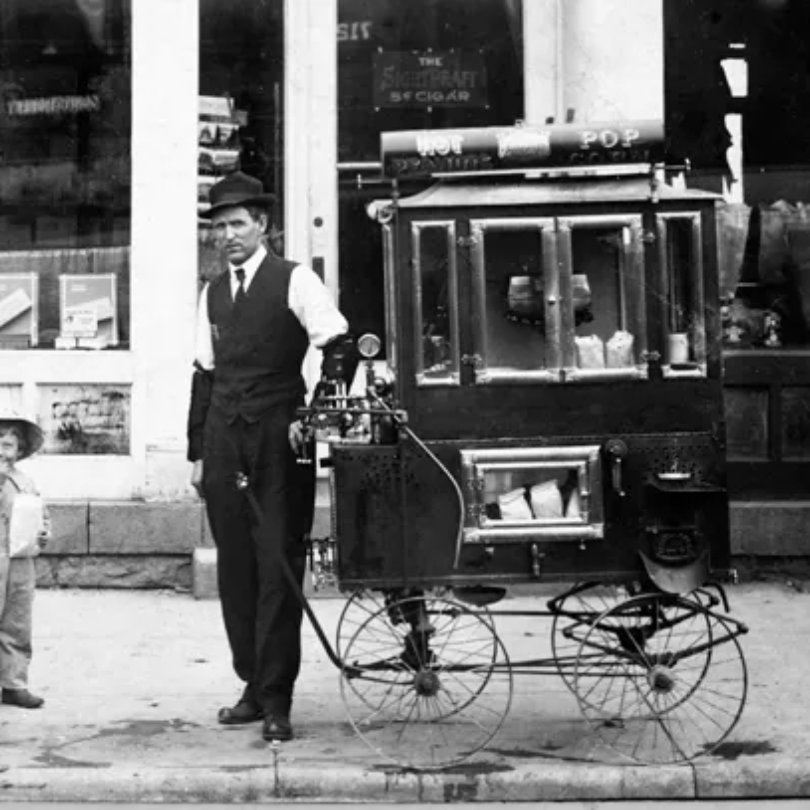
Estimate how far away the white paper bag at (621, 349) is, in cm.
657.4
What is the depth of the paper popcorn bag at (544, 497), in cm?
650.4
